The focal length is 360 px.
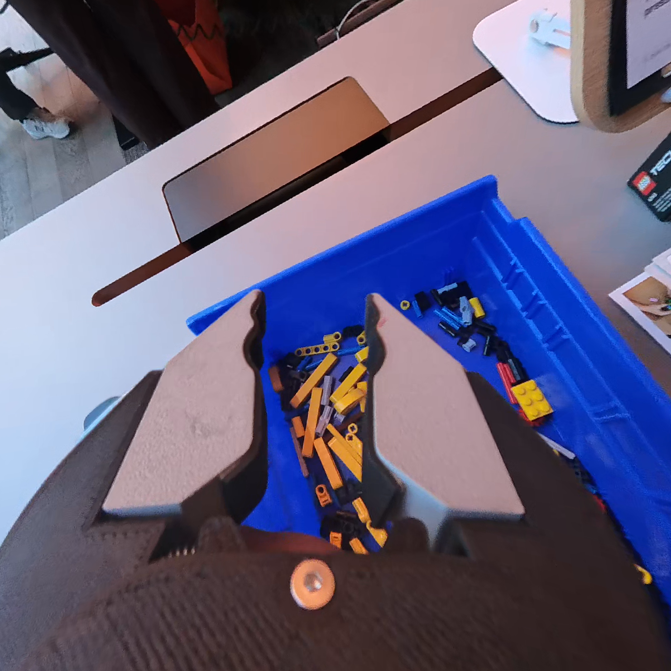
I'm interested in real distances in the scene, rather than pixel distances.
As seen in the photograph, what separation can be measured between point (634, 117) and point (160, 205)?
0.44 metres

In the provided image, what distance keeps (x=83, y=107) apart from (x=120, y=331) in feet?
6.72

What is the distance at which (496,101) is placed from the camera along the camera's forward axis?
0.36 m

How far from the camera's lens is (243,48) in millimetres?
1558

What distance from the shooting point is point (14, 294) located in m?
0.42

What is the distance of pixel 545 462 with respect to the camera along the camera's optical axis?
0.241ft

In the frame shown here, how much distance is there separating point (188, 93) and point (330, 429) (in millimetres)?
1322

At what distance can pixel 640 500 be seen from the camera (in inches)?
8.24

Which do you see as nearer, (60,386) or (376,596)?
(376,596)

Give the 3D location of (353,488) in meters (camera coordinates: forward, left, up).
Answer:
(0.273, -0.012, -0.114)

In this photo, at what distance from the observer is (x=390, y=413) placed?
0.270ft

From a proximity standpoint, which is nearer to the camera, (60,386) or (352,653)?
(352,653)

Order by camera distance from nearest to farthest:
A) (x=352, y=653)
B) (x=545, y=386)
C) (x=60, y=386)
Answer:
(x=352, y=653) < (x=545, y=386) < (x=60, y=386)

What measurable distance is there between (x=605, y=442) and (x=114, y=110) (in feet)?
4.84

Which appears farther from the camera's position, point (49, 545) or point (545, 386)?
point (545, 386)

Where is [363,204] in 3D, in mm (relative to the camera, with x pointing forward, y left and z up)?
(357, -25, 127)

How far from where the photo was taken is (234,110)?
0.44m

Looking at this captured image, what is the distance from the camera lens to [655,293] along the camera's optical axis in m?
0.27

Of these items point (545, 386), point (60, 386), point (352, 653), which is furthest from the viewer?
point (60, 386)

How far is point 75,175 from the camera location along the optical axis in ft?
5.20

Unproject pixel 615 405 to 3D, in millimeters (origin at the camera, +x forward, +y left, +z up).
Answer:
(197, -143, -37)

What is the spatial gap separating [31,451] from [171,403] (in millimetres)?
389

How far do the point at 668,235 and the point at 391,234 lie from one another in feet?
0.74
